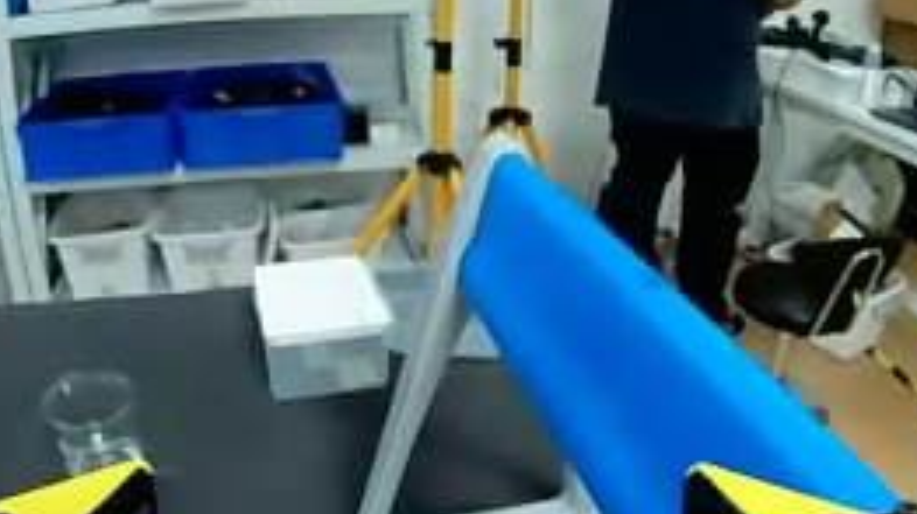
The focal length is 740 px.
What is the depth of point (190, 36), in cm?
224.5
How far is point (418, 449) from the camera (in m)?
0.543
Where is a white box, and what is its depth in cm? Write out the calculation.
Location: (320, 309)
Opposite edges: (263, 335), (391, 316)
Apparent size = sqrt((391 - 263)^2 + (335 - 316)^2) = 129 px
Physical size ≈ 10.5 cm
Distance = focal length * physical size / apparent size = 740 * 10.5 / 129 = 60.2 cm
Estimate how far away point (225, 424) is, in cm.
56.1
